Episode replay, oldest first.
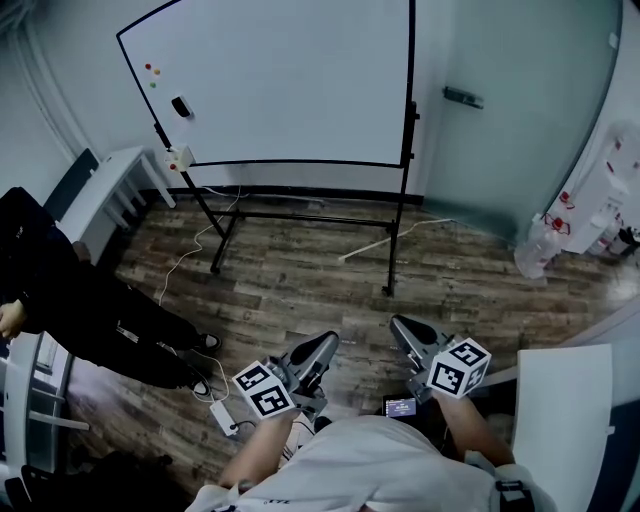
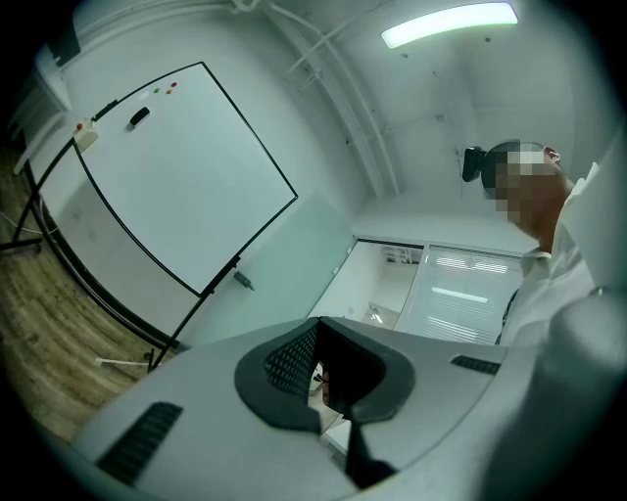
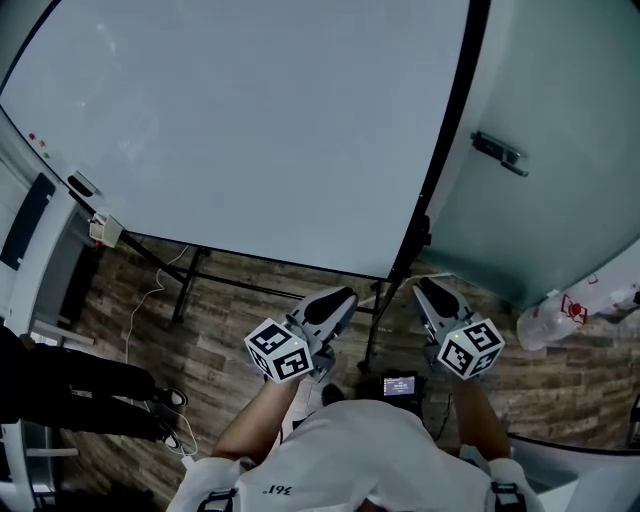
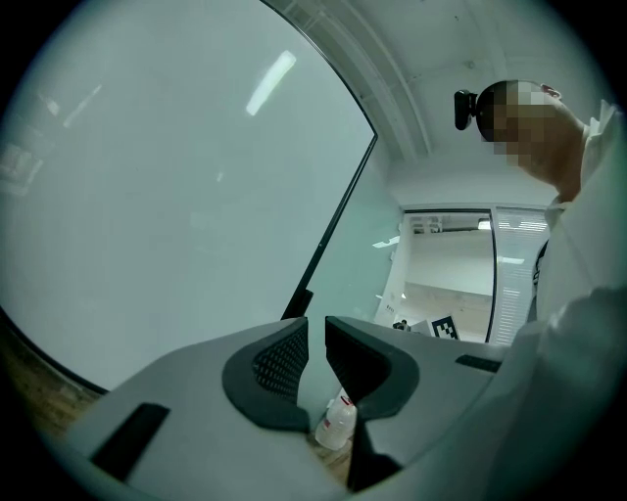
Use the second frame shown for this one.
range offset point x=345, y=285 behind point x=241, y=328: 1.0 meters.
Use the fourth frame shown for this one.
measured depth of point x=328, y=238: 0.3 meters.
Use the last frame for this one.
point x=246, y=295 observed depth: 0.2 meters.
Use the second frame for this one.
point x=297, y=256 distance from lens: 1.6 meters.
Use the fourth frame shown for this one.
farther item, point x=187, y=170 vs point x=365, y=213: Point x=365, y=213.
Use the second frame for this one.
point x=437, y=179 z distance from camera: 1.7 meters.
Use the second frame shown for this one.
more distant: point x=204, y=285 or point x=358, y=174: Point x=358, y=174.
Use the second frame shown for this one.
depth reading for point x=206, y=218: 0.7 meters.
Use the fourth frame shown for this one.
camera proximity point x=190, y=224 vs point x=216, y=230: Point x=190, y=224.
